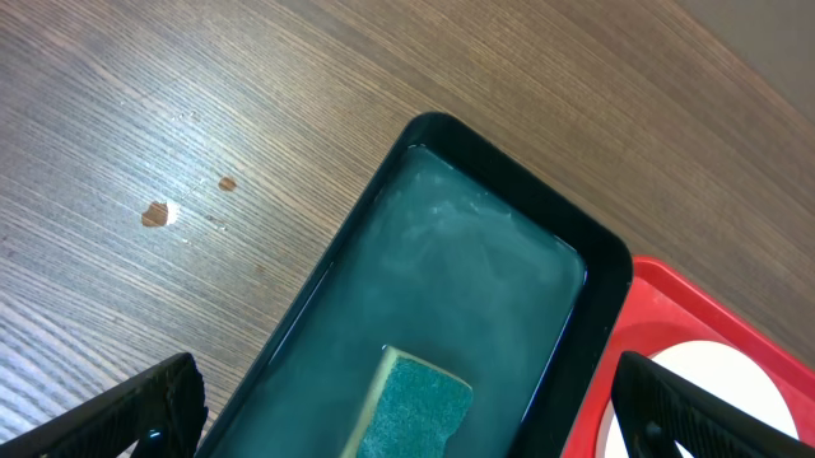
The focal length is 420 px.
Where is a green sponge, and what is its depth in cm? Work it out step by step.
Location: (420, 398)
Endpoints: (366, 401), (448, 436)
Size in the image = √((448 − 366)² + (436 − 401)²) = 89 px
Actual size ≈ 5.3 cm
Distance from the camera = focal length × actual size / size in the image = 420 × 5.3 / 89 = 25.0 cm
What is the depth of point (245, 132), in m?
0.27
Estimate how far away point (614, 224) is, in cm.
33.4
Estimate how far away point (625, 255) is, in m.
0.28
